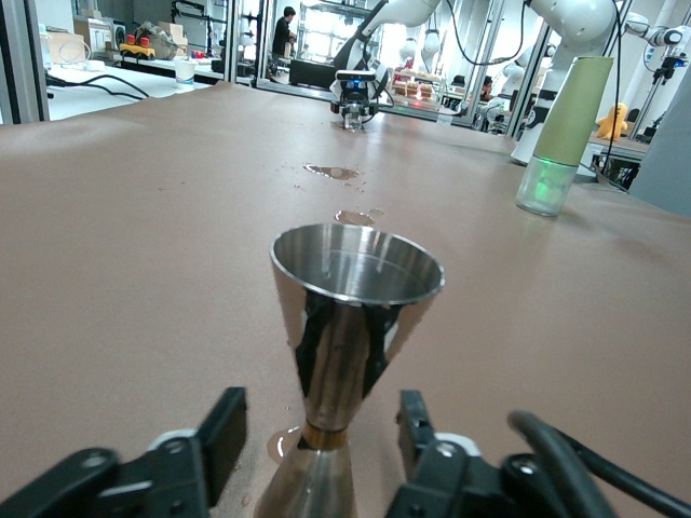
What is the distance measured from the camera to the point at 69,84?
3.287 feet

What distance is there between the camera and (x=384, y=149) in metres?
0.962

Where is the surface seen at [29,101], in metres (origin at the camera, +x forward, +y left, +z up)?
(0.545, 0.419, 0.212)

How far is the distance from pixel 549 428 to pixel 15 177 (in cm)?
52.4

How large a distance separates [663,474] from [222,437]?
0.234 metres

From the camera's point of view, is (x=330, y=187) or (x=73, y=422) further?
(x=330, y=187)

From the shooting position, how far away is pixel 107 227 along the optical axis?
365 mm

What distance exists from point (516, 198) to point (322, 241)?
2.118 feet

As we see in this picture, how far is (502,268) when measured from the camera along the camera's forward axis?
0.443m

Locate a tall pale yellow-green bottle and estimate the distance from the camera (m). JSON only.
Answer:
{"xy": [561, 124], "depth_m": 0.621}

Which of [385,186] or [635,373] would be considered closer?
[635,373]

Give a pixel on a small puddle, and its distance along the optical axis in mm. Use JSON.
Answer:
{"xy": [281, 441], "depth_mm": 198}

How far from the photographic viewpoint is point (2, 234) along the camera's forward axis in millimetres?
321

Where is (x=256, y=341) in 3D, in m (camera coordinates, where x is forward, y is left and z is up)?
(0.261, 0.058, -0.049)

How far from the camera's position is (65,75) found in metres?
1.136

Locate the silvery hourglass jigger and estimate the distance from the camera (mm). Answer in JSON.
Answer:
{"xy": [352, 314], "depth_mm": 99}

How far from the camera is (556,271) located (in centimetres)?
46.1

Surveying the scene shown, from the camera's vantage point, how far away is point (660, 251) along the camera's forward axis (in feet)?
1.975

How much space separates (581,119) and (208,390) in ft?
2.076
